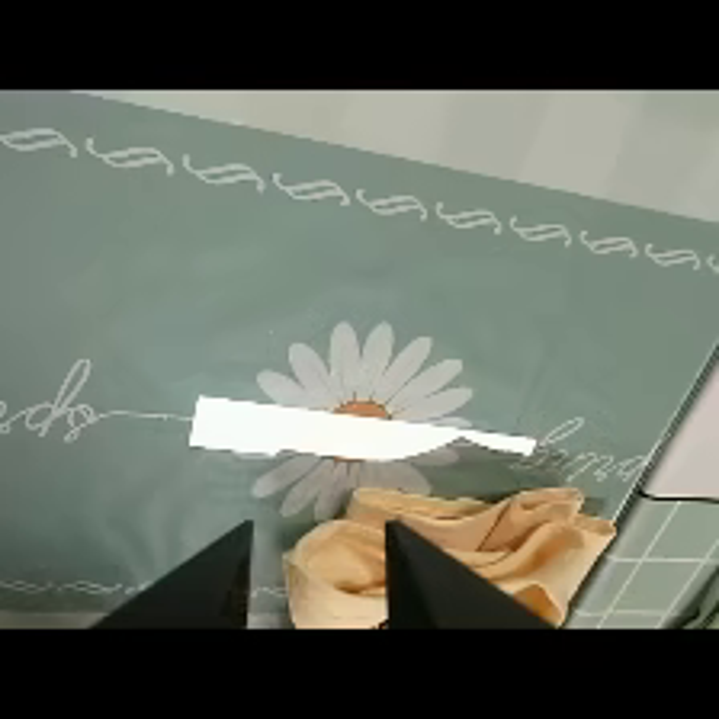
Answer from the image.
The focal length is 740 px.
What's the camera's distance to the surface at (511, 422)?
=> about 0.391 metres
Work out how far the surface at (219, 457) is from the camera's viewpoint.
=> about 0.368 metres
Report the depth value at the surface at (467, 556).
=> about 0.396 metres
Is the surface at (585, 467) more remote from the camera than the surface at (207, 126)? (yes/no)
=> yes
Give me the direct distance from the surface at (511, 422) to the surface at (219, 457).
=> about 0.155 metres
Less than 0.5 metres between the lens and the surface at (72, 226)? (yes/no)
=> yes
depth from camera for the surface at (136, 309)
=> about 0.316 metres
